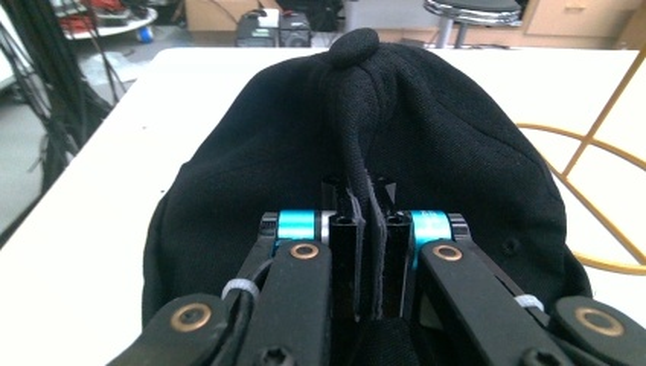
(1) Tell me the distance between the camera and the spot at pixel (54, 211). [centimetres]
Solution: about 21.5 centimetres
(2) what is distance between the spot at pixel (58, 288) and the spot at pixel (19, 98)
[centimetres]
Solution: about 204.4 centimetres
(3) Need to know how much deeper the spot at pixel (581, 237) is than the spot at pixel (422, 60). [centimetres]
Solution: about 10.6 centimetres
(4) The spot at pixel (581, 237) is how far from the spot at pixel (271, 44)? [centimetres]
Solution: about 141.6 centimetres
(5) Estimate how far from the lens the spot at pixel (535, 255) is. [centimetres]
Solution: about 10.5 centimetres
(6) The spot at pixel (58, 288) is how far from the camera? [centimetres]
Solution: about 17.3 centimetres
